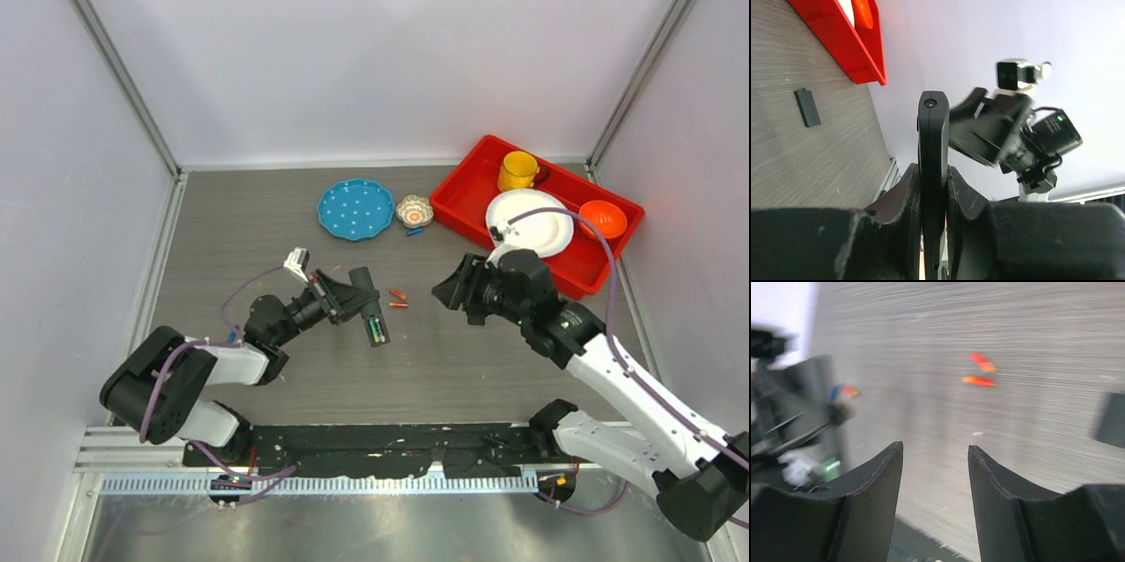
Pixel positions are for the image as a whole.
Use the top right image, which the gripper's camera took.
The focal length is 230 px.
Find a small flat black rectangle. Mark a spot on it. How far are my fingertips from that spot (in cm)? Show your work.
Where the fingertips would meet: at (933, 169), depth: about 14.9 cm
Small flat black rectangle: at (807, 107), depth: about 35.1 cm
Ahead = object depth - fingertip depth = 35.1 - 14.9 = 20.2 cm
Right of the fingertips: about -19.9 cm
Down from the fingertips: about -7.0 cm
Total distance = sqrt(ahead^2 + right^2 + down^2) = sqrt(20.2^2 + (-19.9)^2 + (-7.0)^2) = 29.2 cm
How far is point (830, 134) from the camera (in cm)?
41.2
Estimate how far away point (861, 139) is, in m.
0.550
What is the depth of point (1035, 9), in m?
0.680
